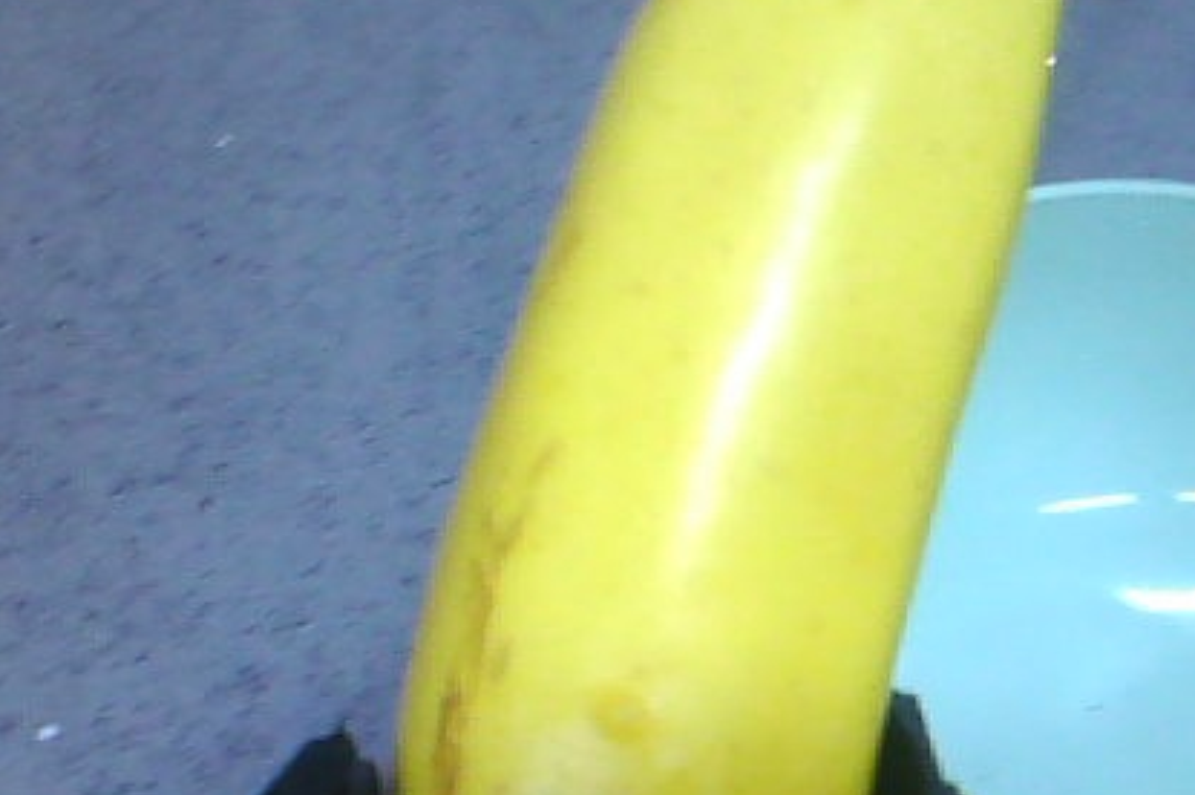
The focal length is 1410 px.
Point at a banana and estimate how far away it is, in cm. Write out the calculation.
Position in the image: (652, 675)
Endpoints: (442, 546), (897, 637)
Size in pixels = sqrt((897 - 442)**2 + (637 - 546)**2) = 464 px
Real size ~ 3.5 cm
Distance = focal length * real size / size in pixels = 1410 * 3.5 / 464 = 10.6 cm
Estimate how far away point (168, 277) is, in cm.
38.0
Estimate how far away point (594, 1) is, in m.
0.479
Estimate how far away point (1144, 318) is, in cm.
31.8
